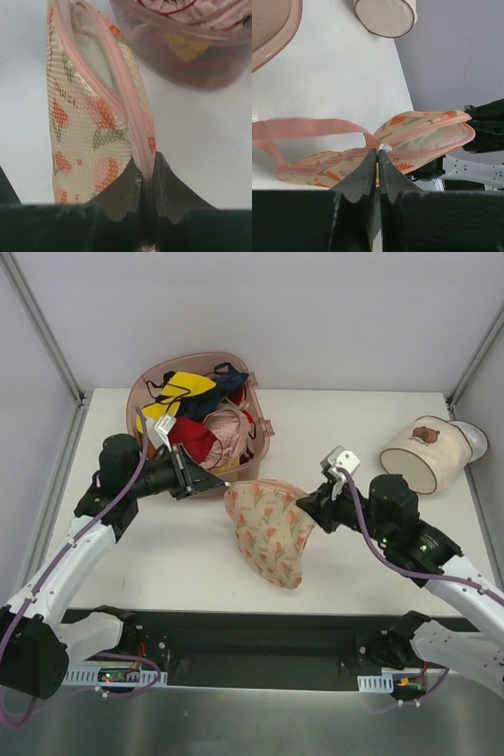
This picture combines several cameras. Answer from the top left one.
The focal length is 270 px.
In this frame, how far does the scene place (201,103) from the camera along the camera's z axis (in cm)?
42.9

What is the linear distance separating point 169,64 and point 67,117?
29.3 cm

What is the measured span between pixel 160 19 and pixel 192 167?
21.0cm

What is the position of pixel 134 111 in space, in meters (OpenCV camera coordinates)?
(0.004, -0.007, 0.128)

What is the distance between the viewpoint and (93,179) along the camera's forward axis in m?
0.178

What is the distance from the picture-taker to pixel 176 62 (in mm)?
411

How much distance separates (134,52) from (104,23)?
0.345 metres

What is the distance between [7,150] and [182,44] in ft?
1.056

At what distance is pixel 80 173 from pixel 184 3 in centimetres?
30.9

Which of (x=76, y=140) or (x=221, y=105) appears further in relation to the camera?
(x=221, y=105)

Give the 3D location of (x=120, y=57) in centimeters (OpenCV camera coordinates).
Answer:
(-0.3, -3.6, 14.0)

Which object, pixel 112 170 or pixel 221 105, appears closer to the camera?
pixel 112 170

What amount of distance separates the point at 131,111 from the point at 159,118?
0.304 m

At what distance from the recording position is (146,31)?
0.398 metres

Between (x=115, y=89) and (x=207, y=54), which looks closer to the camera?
(x=115, y=89)

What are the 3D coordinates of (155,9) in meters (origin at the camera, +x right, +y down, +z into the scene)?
(0.044, -0.172, 0.389)

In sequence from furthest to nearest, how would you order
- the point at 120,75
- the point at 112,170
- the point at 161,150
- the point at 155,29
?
the point at 161,150 → the point at 155,29 → the point at 112,170 → the point at 120,75

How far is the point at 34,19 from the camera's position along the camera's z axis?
56.7 centimetres

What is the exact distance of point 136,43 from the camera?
0.445 metres

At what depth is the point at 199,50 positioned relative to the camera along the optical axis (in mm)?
392

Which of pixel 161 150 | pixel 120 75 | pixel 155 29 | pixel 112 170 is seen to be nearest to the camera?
pixel 120 75

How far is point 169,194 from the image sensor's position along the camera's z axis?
87mm

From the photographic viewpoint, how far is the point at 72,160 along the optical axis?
0.188 meters
